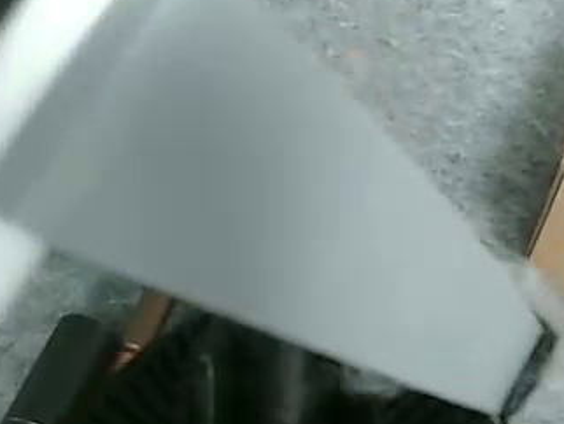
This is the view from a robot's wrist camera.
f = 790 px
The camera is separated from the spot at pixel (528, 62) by 13.4 in.
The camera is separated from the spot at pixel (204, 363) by 4.4 in.
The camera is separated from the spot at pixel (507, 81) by 13.0 in.
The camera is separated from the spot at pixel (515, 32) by 13.9 in.
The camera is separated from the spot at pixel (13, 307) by 9.6 in.
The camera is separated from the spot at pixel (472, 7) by 14.4 in.
